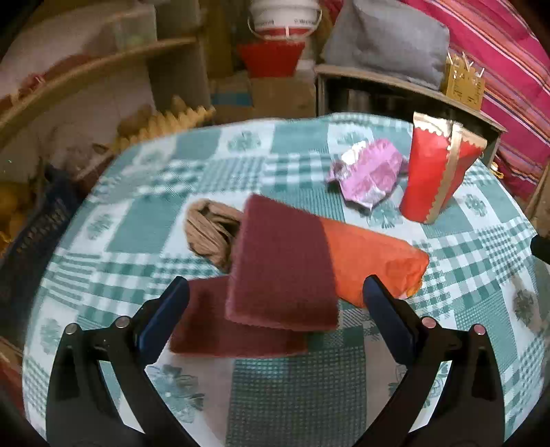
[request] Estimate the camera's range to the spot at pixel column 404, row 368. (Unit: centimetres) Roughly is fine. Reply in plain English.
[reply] The z-distance from the camera to the spot at pixel column 404, row 368 is 9 centimetres.
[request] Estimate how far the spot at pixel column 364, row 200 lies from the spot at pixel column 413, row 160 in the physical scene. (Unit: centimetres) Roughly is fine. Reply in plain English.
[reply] The 3D distance between the spot at pixel column 413, row 160 and the spot at pixel column 364, row 200 comes to 6 centimetres.
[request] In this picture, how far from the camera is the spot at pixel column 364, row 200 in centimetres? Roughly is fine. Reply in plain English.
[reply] The z-distance from the camera to the spot at pixel column 364, row 200 is 18 centimetres.
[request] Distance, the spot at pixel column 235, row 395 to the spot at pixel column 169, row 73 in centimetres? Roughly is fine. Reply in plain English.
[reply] The spot at pixel column 235, row 395 and the spot at pixel column 169, row 73 are 84 centimetres apart.
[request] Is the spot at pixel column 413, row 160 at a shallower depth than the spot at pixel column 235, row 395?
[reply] nope
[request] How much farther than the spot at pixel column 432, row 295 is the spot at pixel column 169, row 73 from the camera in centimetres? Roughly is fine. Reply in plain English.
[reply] Seen from the camera, the spot at pixel column 169, row 73 lies further off than the spot at pixel column 432, row 295 by about 43 centimetres.
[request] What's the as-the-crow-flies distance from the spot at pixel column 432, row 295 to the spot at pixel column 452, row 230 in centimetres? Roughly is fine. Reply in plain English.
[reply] A string stretched from the spot at pixel column 432, row 295 to the spot at pixel column 452, row 230 would measure 9 centimetres.
